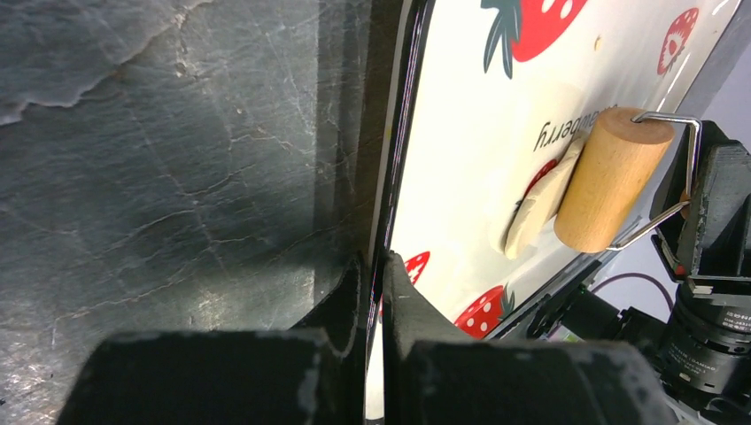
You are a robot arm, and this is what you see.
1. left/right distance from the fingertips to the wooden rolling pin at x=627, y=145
14.1 cm to the right.
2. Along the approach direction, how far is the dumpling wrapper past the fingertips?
7.2 cm.
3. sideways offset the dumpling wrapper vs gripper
9.9 cm to the right.
